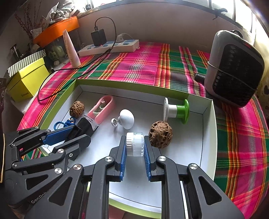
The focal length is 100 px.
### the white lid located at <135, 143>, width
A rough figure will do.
approximately 19 mm

